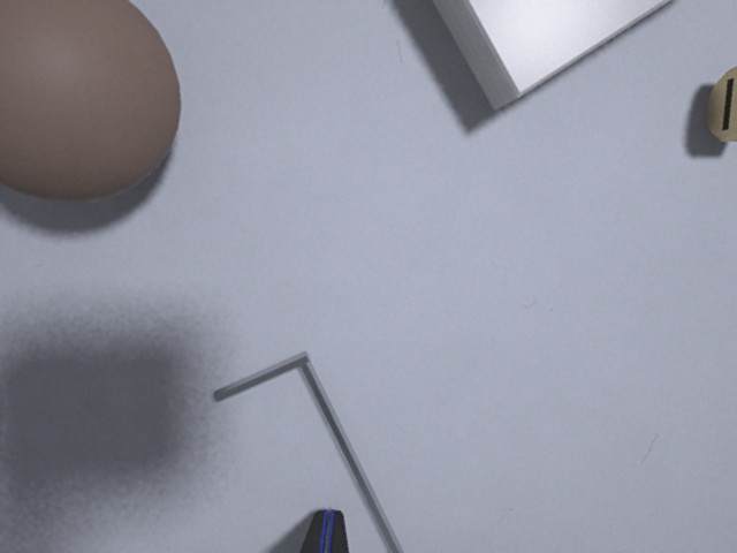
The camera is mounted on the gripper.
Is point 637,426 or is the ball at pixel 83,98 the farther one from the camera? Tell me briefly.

point 637,426

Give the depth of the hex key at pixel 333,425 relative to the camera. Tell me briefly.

About 12.6 centimetres.

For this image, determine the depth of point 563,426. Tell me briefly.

Approximately 13.1 centimetres.

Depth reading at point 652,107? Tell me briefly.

Depth: 11.9 centimetres.

